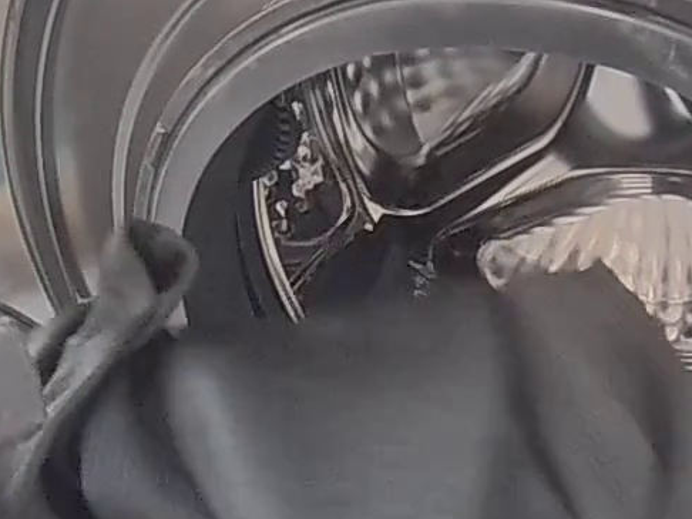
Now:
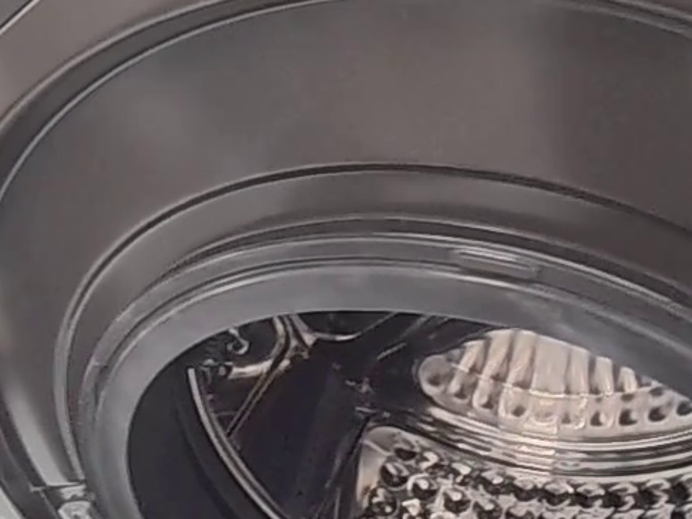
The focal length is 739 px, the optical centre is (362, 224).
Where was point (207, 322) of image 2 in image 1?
[281, 74]
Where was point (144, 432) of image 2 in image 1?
[199, 230]
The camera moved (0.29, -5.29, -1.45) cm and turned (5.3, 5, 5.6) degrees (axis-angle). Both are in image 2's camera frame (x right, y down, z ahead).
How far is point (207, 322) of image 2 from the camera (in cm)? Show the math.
Same point in image 1: (281, 74)
Lens distortion: small
With the camera's turn undone = (281, 74) rotated by (-5.3, -5, -5.6) degrees = (206, 154)
Disparity in y = 154 - 322 = -168 px
Pixels from centre = 154 - 224 = -70 px
Depth = (focal length * move down - pixels from centre * move ahead) / disparity = (739 * (-5.29) - (-70) * (-1.45)) / (-168) = (-3909.31 - 101.5) / (-168) = -4010.81 / (-168) = 23.9 cm
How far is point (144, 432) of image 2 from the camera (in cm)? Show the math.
Same point in image 1: (199, 230)
Lens distortion: too large to triangulate
Estimated depth: about 31.0 cm
